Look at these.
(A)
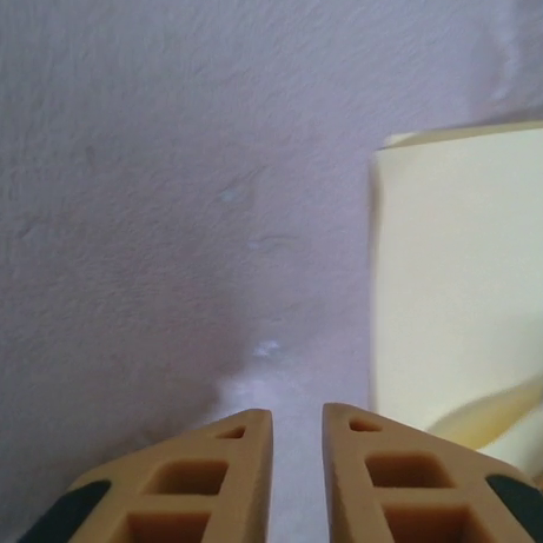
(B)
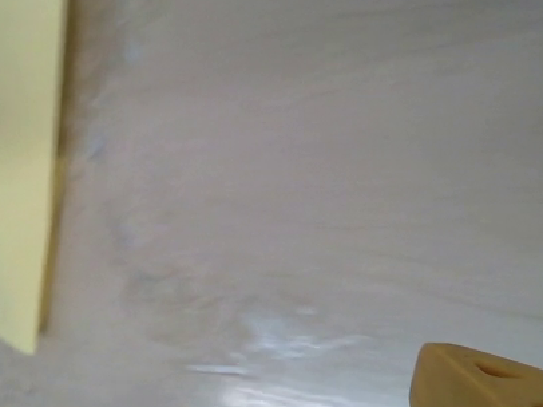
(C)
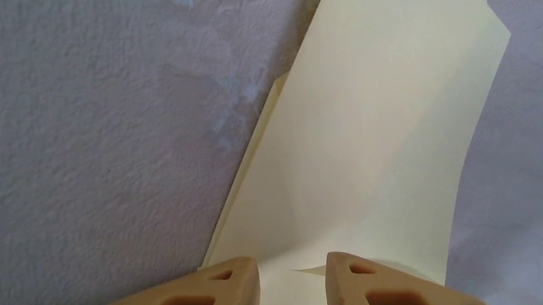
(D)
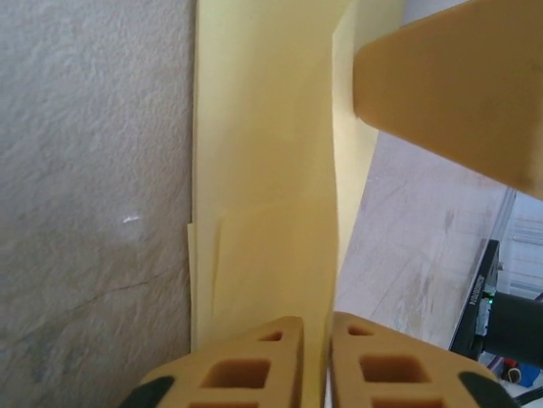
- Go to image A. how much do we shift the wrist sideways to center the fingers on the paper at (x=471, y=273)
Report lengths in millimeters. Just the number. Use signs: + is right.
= +55
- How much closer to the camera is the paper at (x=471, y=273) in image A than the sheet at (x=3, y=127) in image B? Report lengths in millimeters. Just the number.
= 118
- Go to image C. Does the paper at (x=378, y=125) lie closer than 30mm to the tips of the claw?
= nope
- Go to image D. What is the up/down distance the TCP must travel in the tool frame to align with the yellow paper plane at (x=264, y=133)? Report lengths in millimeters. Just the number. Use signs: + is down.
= -42
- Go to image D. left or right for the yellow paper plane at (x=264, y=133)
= left
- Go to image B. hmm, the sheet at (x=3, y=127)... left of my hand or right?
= left
